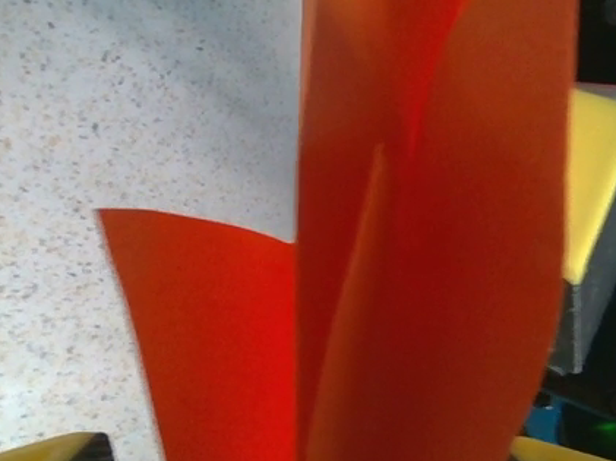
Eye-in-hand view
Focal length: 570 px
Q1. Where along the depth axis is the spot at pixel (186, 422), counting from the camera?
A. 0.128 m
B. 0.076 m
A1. B.

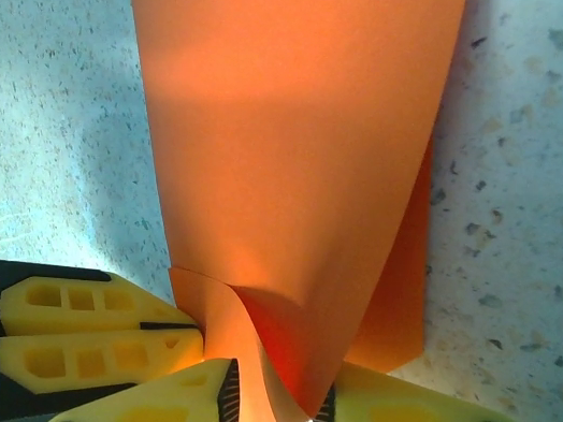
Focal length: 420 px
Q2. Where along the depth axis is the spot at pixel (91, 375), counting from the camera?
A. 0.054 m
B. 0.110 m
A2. B.

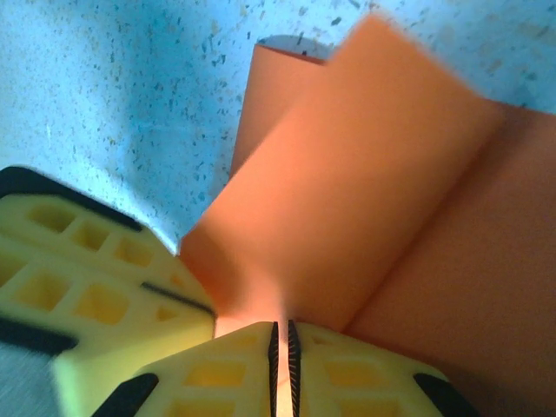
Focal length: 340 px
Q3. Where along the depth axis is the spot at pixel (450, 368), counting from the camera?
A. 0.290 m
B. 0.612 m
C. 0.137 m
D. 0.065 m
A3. D.

